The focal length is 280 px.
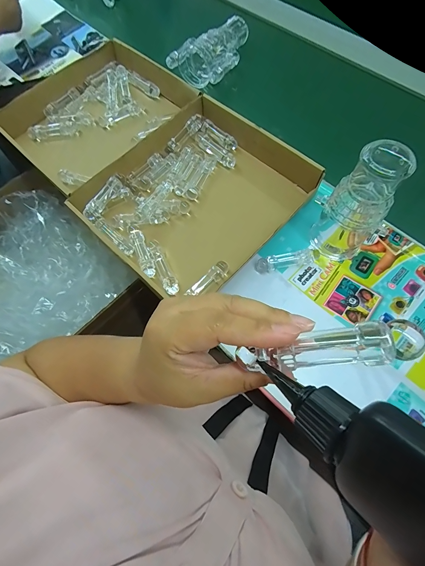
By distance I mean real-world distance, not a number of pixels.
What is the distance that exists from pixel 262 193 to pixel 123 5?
0.741 meters

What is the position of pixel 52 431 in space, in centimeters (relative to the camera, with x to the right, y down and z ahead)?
(-12.0, 11.2, 21.2)

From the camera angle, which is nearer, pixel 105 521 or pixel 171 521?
pixel 105 521

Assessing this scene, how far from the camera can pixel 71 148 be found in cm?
55.9

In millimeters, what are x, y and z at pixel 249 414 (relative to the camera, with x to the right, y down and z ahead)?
(54, 195, 417)

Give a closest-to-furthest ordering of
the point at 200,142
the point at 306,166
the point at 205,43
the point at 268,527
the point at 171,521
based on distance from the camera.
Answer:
1. the point at 171,521
2. the point at 268,527
3. the point at 306,166
4. the point at 200,142
5. the point at 205,43

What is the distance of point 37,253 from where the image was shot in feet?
2.061

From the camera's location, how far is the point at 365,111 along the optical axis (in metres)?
0.552

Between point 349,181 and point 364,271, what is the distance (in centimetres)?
15.3

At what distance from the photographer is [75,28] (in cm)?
71.2

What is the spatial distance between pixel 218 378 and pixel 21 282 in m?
0.578

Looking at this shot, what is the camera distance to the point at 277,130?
0.582m

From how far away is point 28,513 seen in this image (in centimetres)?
16.5

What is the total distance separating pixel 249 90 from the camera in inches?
25.59

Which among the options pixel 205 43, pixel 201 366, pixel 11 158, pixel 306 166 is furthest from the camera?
pixel 11 158

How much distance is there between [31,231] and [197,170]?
0.387 metres

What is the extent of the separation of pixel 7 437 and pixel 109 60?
0.724 metres

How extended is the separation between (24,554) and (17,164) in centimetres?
90.1

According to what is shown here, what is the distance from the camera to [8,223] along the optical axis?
1.881 feet

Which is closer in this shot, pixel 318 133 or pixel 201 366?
pixel 201 366

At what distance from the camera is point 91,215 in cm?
46.0

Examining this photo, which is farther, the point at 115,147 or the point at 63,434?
the point at 115,147

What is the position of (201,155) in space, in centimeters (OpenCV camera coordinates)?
(-1.9, -23.0, 50.7)
